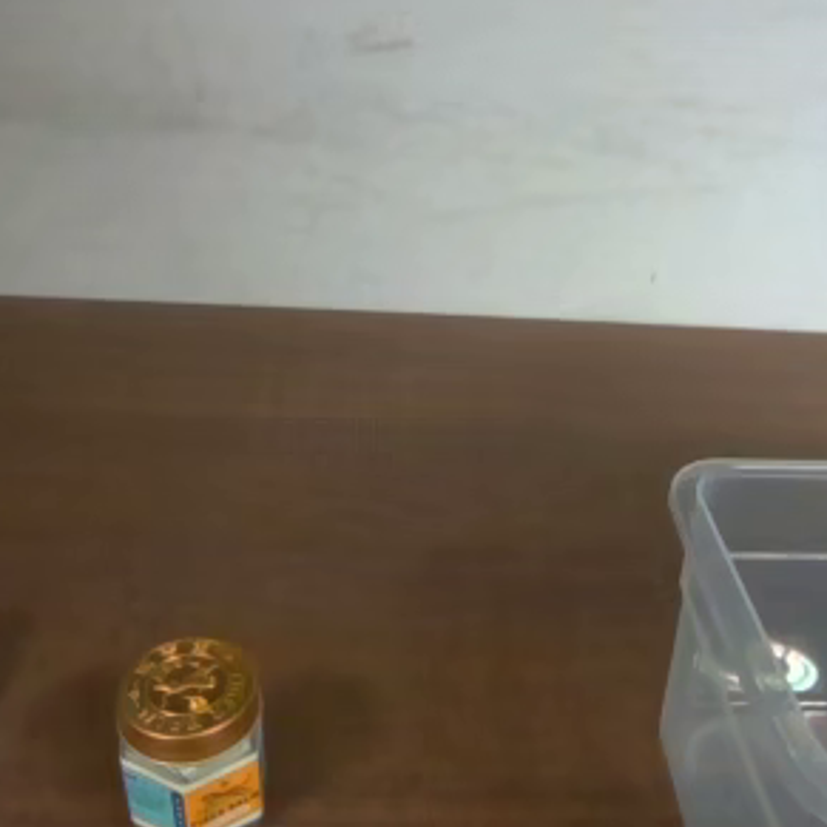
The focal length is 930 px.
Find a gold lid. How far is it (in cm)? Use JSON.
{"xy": [186, 714], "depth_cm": 25.5}
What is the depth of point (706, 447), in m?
0.490
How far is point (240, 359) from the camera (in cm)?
55.8
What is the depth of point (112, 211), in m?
0.604
